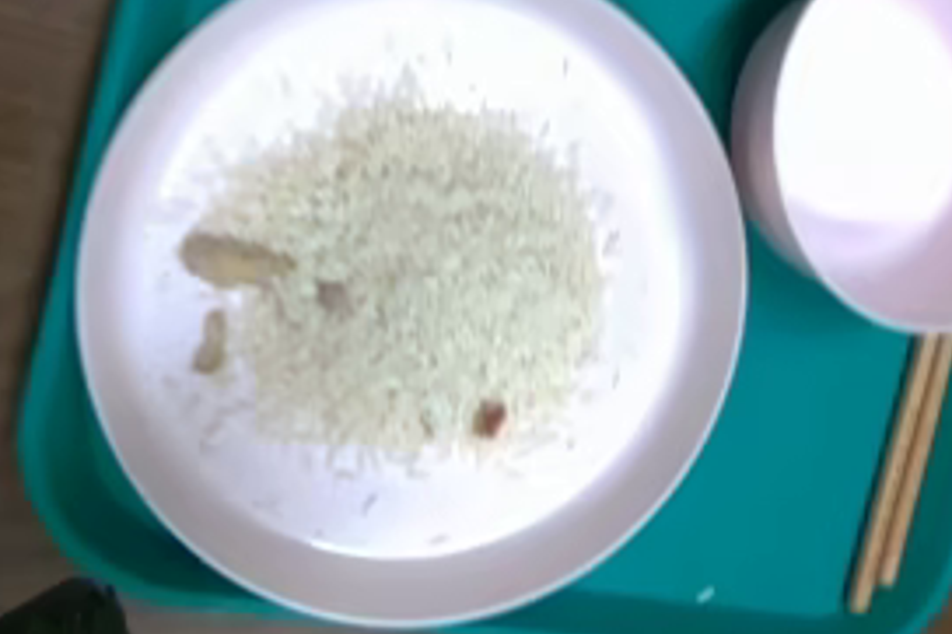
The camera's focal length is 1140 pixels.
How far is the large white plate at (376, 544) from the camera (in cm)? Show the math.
Real span ≈ 18.4 cm
Edges: (78, 285), (743, 285)
Span in the image = 743 − 78 = 665 px
Distance from the camera = focal length × real span / span in the image = 1140 × 18.4 / 665 = 31.5 cm
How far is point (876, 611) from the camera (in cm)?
39.0
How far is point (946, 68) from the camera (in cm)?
38.5
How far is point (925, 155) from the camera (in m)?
0.39
